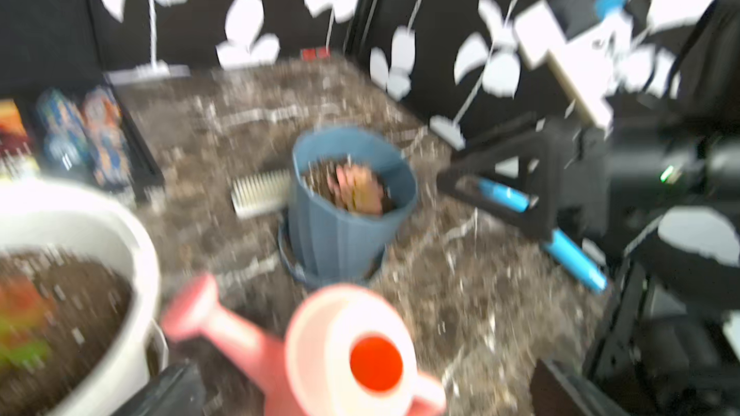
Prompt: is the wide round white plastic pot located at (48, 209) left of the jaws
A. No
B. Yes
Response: B. Yes

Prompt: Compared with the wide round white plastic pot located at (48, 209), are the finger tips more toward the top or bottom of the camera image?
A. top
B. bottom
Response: B. bottom

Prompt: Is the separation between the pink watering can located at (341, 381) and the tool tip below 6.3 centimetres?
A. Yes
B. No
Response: B. No

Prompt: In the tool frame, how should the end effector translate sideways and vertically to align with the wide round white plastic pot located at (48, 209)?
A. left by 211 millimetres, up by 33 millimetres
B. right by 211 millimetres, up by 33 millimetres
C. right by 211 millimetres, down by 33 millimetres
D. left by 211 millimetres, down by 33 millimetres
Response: D. left by 211 millimetres, down by 33 millimetres

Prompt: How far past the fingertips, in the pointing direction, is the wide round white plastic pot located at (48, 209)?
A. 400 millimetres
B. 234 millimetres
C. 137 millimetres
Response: C. 137 millimetres

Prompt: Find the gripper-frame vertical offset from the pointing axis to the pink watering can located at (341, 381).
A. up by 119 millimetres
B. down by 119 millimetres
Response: B. down by 119 millimetres

